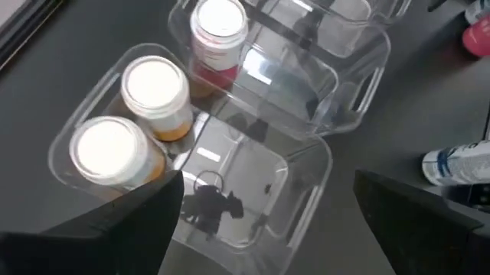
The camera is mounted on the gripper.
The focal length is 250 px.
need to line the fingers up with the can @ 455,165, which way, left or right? right
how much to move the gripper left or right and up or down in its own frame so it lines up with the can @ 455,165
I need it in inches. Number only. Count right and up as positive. 11.3, -3.9
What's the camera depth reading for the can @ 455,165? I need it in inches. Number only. 13.9
